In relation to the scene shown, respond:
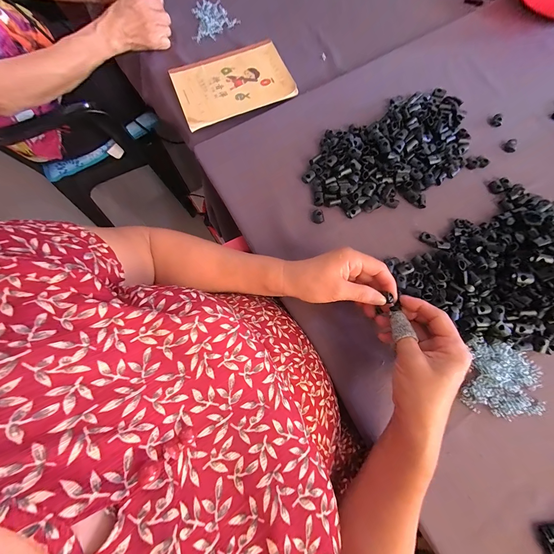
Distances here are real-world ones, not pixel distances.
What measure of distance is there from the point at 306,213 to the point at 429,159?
21.3 cm

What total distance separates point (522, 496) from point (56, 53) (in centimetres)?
94.9

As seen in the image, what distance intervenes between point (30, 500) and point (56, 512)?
1.2 centimetres

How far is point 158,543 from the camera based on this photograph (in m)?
0.129

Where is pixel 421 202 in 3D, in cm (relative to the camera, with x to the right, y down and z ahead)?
(22.2, -11.3, 37.9)

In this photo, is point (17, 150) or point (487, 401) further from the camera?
point (17, 150)

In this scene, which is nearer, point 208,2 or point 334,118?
point 334,118

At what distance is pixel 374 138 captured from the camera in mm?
394

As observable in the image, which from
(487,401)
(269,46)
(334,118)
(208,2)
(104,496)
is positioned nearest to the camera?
(104,496)

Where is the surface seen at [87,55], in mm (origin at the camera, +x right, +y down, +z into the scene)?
(-348, -408, 455)

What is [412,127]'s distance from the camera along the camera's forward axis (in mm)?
393

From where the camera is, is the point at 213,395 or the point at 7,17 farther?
the point at 7,17

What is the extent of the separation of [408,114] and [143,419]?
52.8 centimetres

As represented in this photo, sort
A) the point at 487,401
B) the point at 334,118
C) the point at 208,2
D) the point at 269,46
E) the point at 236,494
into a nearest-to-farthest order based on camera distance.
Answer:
the point at 236,494, the point at 487,401, the point at 334,118, the point at 269,46, the point at 208,2

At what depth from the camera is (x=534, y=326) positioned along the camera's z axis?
32.4 centimetres

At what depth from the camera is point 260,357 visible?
21.1 cm

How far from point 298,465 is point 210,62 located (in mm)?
650

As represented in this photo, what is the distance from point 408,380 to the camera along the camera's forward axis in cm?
24.4

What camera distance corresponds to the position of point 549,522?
0.283 m

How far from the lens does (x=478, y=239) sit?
35.0 centimetres

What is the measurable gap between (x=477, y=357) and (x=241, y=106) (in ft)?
1.791

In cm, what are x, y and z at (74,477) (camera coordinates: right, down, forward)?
(-10.1, 10.0, 12.3)

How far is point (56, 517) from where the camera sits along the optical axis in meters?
0.111
